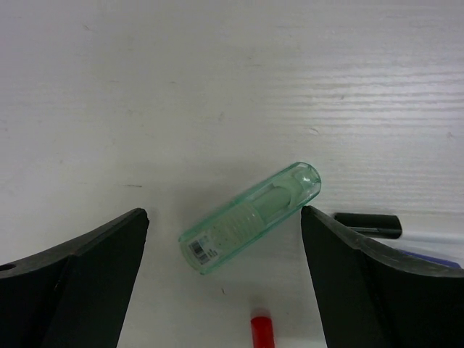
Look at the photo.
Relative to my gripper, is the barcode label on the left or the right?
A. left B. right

A.

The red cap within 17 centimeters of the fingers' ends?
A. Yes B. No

A.

